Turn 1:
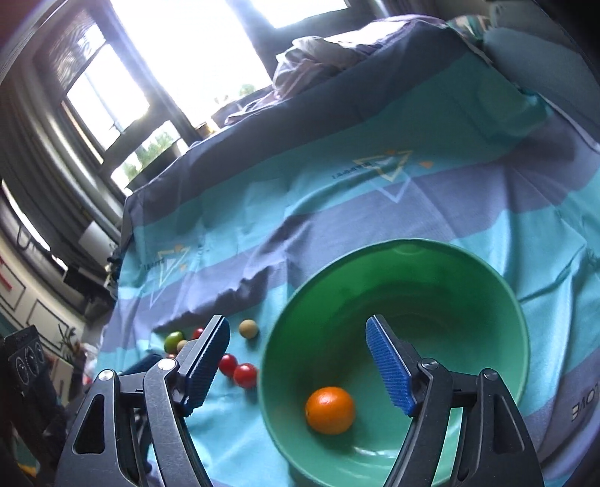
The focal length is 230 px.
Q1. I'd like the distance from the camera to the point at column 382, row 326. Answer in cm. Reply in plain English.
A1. Close to 10.1 cm.

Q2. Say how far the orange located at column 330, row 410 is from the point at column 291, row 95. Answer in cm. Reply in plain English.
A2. That's roughly 63.4 cm.

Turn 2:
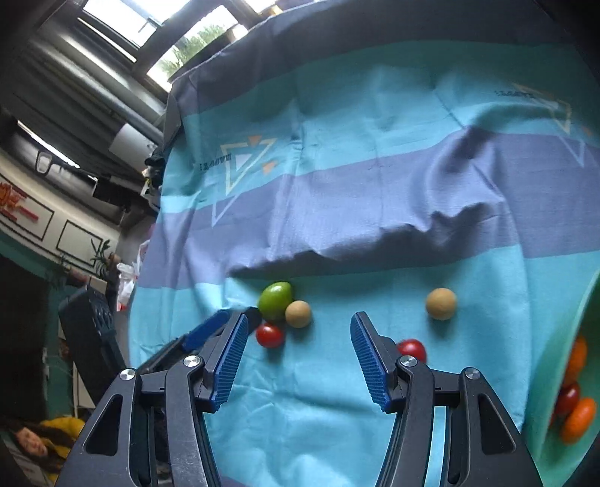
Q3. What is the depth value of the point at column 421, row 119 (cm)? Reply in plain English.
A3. It's about 24.4 cm away.

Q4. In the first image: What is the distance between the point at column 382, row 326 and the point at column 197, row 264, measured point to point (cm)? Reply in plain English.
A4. Close to 48.3 cm.

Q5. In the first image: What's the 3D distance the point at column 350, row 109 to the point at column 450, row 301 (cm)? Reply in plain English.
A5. Close to 48.7 cm.

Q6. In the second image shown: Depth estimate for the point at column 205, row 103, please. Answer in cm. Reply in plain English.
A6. Approximately 41.5 cm.

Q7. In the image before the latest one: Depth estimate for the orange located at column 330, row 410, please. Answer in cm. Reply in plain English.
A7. It's 15.2 cm away.

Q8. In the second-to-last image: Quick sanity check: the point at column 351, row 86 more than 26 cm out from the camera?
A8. yes

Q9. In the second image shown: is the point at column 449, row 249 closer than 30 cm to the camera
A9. yes

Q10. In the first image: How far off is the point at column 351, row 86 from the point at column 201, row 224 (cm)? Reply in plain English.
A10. Somewhere around 51.7 cm.

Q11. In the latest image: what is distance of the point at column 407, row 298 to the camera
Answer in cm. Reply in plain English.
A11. Approximately 18.5 cm.

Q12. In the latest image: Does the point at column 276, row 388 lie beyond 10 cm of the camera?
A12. yes

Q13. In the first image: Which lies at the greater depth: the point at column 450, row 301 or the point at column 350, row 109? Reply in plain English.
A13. the point at column 350, row 109

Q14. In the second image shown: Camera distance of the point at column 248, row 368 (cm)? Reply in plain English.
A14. About 23.3 cm from the camera.

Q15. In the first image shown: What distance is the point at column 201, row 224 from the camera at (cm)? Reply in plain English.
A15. 57.8 cm or so.

